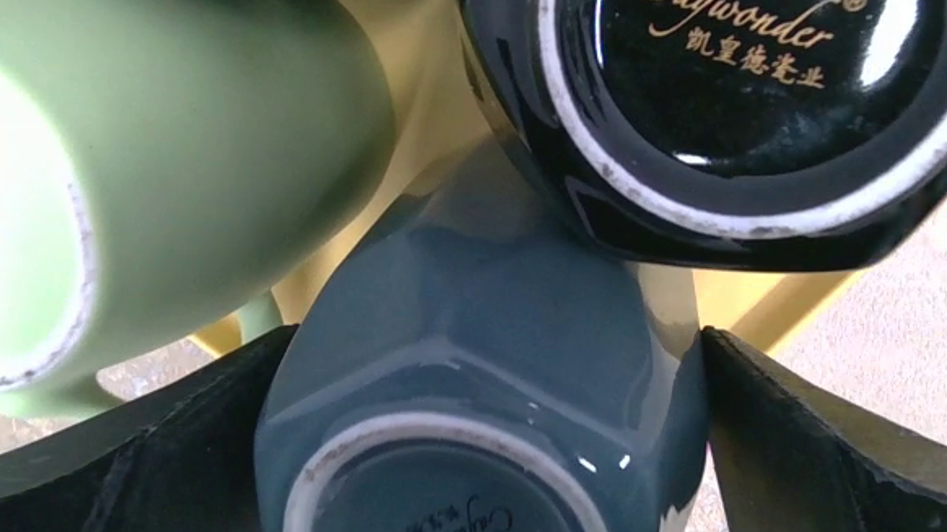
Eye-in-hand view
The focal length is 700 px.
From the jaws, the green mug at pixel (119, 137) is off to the left as seen in the photo.
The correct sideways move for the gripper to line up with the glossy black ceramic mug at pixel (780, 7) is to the right.
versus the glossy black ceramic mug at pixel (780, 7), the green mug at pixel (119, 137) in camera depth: farther
